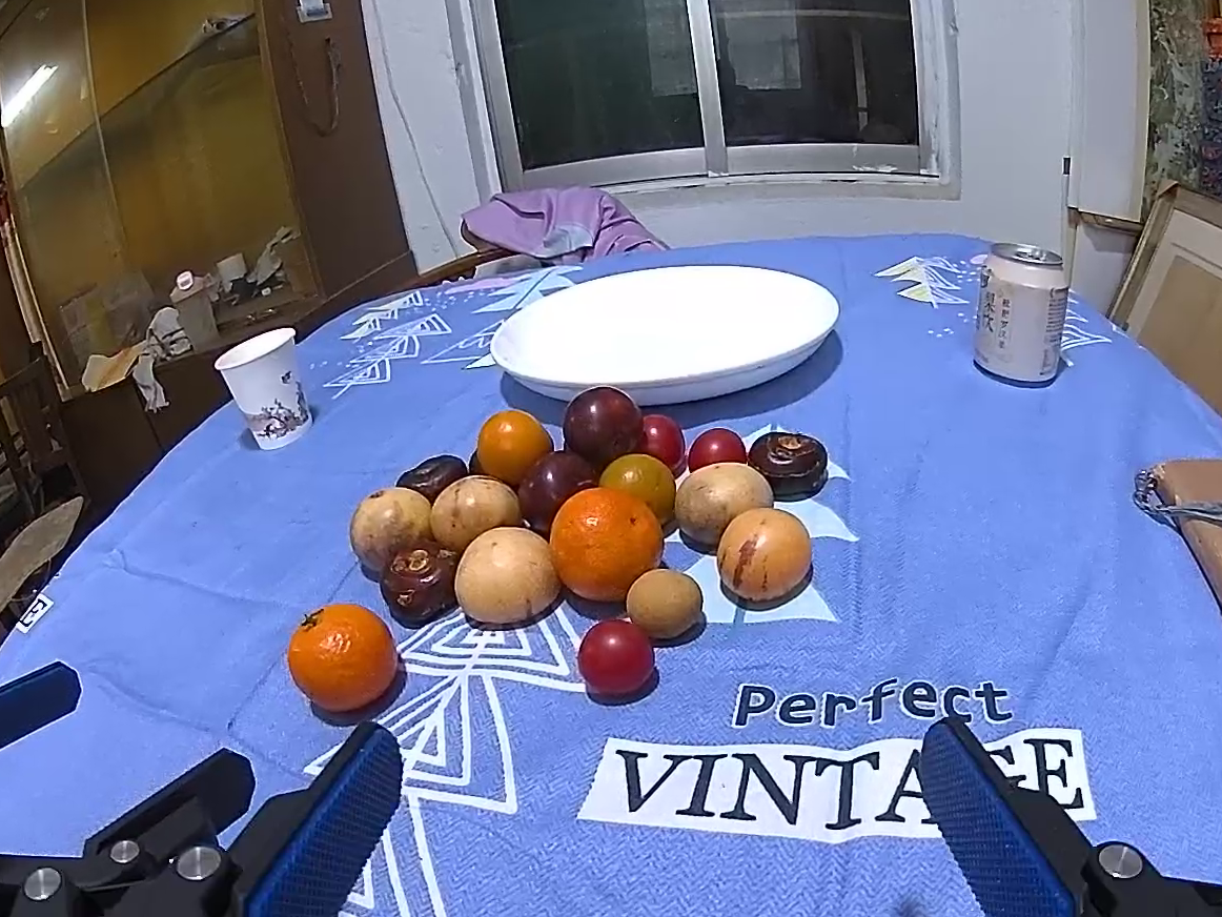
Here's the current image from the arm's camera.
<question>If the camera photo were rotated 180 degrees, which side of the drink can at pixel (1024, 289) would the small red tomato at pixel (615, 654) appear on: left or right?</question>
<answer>Right</answer>
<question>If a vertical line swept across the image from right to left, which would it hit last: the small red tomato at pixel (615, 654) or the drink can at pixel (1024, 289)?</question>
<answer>The small red tomato</answer>
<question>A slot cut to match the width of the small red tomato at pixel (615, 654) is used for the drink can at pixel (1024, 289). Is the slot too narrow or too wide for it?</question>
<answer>Too narrow</answer>
